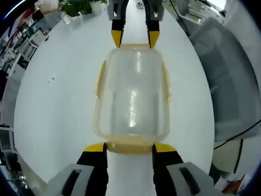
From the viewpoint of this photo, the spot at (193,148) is nineteen centimetres away.
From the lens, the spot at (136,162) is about nineteen centimetres away.
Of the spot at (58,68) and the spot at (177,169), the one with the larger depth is the spot at (58,68).
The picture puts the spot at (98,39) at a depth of thirty-four centimetres.
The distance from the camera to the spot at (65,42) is thirty-eight centimetres.
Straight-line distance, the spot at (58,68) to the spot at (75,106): twenty-three centimetres.
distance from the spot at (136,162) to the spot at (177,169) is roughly eighteen centimetres
